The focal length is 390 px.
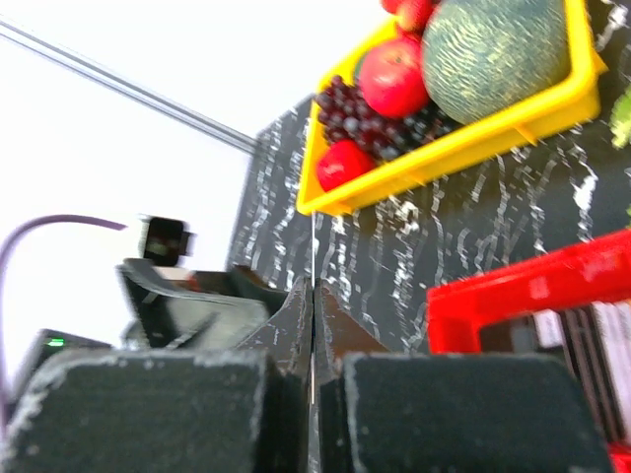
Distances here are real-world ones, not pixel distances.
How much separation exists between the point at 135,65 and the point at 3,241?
0.420 m

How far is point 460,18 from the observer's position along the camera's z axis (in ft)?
1.009

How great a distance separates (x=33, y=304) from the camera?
27.41 inches

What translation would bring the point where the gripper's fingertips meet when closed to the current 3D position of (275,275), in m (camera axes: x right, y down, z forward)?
(-0.075, 0.041, 0.525)

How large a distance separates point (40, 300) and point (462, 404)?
85.8 cm

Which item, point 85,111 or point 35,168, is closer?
point 35,168

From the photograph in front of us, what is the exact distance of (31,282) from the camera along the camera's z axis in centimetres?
69.8

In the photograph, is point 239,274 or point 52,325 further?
point 52,325

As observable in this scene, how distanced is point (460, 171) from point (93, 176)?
2.342 feet

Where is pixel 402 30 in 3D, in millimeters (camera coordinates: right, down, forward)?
(93, -236, 429)

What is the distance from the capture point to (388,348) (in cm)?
42.2

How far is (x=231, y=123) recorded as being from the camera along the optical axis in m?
0.943

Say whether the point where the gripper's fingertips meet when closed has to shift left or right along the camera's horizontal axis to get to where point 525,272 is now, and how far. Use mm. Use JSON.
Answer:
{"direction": "right", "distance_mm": 135}

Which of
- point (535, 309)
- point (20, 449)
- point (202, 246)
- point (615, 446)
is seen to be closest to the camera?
point (20, 449)

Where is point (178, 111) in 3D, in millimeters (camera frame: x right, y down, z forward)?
(-324, -297, 885)

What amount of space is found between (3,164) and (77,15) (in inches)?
11.77

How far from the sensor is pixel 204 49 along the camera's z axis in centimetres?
71.2

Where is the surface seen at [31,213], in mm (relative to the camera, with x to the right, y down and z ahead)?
(-537, -51, 710)

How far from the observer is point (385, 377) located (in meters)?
0.033

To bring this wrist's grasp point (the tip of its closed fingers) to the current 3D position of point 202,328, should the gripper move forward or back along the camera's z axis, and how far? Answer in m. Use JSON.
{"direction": "forward", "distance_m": 0.084}

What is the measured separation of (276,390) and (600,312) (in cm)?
29.2

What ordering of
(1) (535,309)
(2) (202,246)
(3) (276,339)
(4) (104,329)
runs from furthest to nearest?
(2) (202,246) > (4) (104,329) > (1) (535,309) > (3) (276,339)

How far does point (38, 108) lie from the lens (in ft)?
2.415

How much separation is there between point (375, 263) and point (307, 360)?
16.10 inches

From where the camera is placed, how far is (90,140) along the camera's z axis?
0.782 meters

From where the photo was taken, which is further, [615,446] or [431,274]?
[431,274]

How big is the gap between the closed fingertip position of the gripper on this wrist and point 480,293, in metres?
0.174
